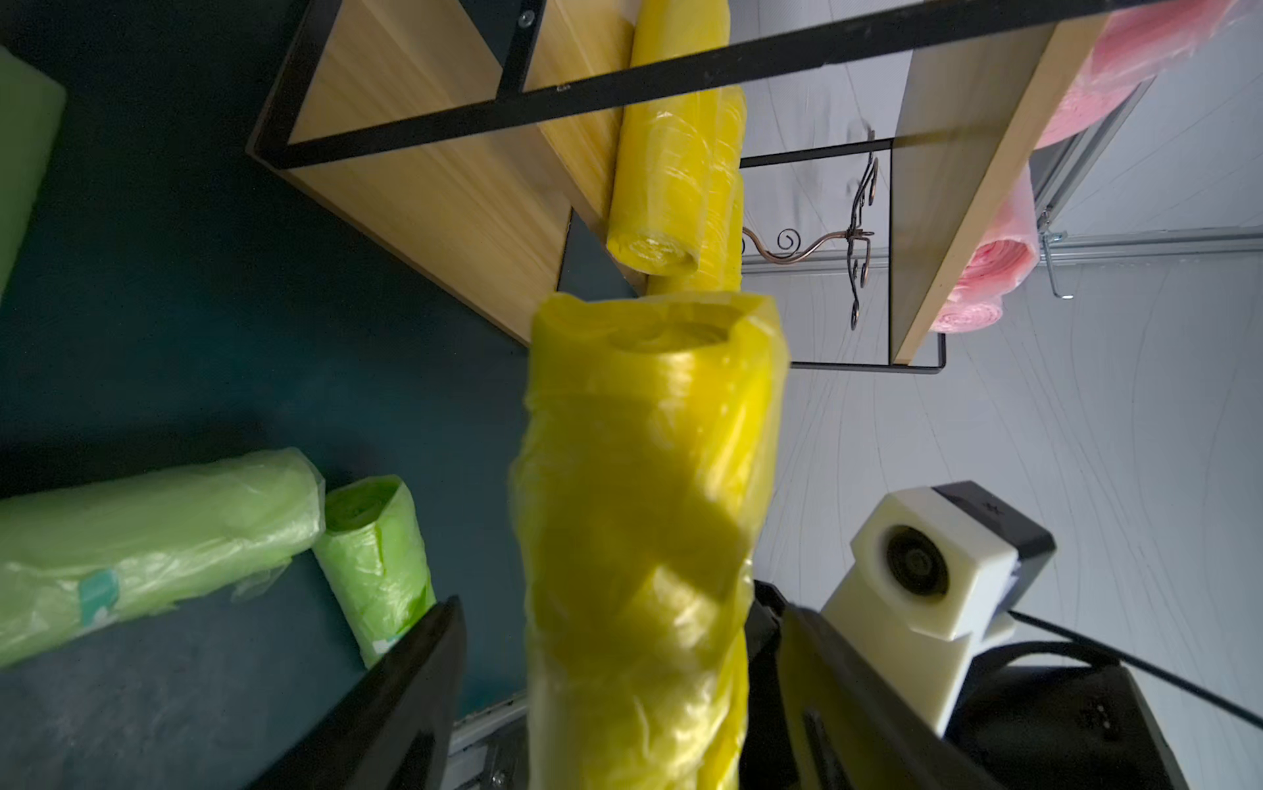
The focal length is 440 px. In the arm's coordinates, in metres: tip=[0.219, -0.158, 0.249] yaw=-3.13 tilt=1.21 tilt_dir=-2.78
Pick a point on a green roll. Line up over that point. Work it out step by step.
Green roll: pixel (112, 550)
Going straight down, the gripper lands at: (134, 493)
Error right in the picture ≈ -0.011 m
Error up in the picture ≈ -0.015 m
Picture right, in the arm's axes = (cos(yaw), sin(yaw)) = (cos(-3.13), sin(-3.13)) = (-1.000, -0.012)
Picture up, in the arm's axes = (-sin(yaw), cos(yaw)) = (0.012, -1.000)
Move = error right · picture right + error up · picture up = -0.011 · (-1.000, -0.012) + (-0.015) · (0.012, -1.000) = (0.011, 0.015) m
New position = tip + move = (0.219, -0.158) + (0.011, 0.015) = (0.230, -0.143) m
Length of the move = √(0.011² + 0.015²) = 0.019 m
Lined up before moving (within 0.02 m)? 0.019 < 0.02, so yes
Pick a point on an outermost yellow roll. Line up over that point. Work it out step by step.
Outermost yellow roll: pixel (655, 237)
Going straight down, the gripper lands at: (134, 493)
Error right in the picture ≈ 0.127 m
Error up in the picture ≈ 0.099 m
Picture right, in the arm's axes = (cos(yaw), sin(yaw)) = (cos(-3.13), sin(-3.13)) = (-1.000, -0.012)
Picture up, in the arm's axes = (-sin(yaw), cos(yaw)) = (0.012, -1.000)
Move = error right · picture right + error up · picture up = 0.127 · (-1.000, -0.012) + 0.099 · (0.012, -1.000) = (-0.126, -0.101) m
New position = tip + move = (0.219, -0.158) + (-0.126, -0.101) = (0.093, -0.259) m
Length of the move = √((-0.126)² + (-0.101)²) = 0.161 m
Lined up before moving (within 0.02 m)? 0.161 ≥ 0.02, so no
